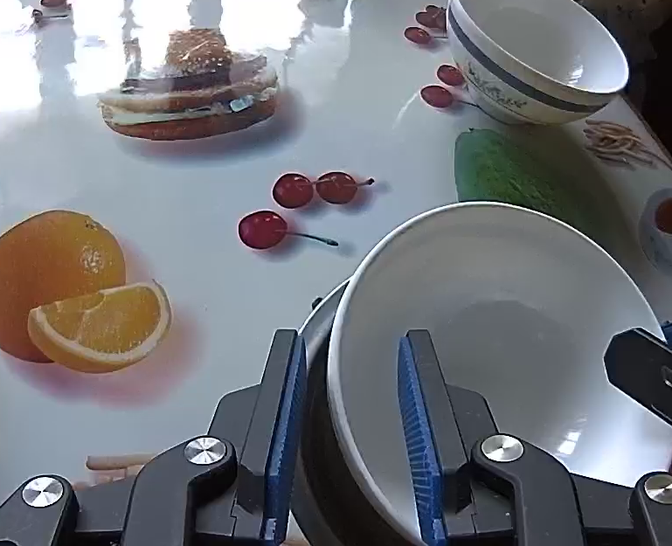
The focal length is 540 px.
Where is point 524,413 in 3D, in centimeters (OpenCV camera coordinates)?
(6.0, 4.6, 16.0)

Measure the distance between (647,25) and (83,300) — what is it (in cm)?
65.7

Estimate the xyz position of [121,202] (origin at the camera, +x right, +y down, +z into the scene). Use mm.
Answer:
(-90, -28, 211)

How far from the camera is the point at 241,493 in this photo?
0.256 ft

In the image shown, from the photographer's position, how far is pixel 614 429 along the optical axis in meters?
0.15

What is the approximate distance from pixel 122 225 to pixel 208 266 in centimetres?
4.0

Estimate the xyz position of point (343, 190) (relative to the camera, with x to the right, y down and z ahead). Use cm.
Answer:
(0.4, -3.7, 24.2)

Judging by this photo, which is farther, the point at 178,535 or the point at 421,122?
the point at 421,122

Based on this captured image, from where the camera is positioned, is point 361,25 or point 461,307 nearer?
point 461,307

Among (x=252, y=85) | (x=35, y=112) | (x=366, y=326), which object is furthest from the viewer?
(x=252, y=85)

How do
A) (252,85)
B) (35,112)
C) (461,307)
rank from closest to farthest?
(461,307) → (35,112) → (252,85)

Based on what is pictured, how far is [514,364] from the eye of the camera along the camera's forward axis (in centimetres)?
16.6

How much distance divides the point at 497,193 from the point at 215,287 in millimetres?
150

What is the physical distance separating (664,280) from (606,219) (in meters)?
0.05

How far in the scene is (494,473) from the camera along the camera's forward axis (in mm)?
76

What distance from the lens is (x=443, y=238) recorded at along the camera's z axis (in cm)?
15.9

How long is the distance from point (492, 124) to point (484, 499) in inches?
10.07

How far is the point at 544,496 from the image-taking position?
0.07 meters

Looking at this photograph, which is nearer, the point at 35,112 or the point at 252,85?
the point at 35,112

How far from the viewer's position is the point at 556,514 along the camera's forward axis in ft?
0.22

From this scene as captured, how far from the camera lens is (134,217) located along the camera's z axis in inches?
8.23

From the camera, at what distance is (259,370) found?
0.19 meters

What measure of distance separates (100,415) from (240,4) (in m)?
0.25
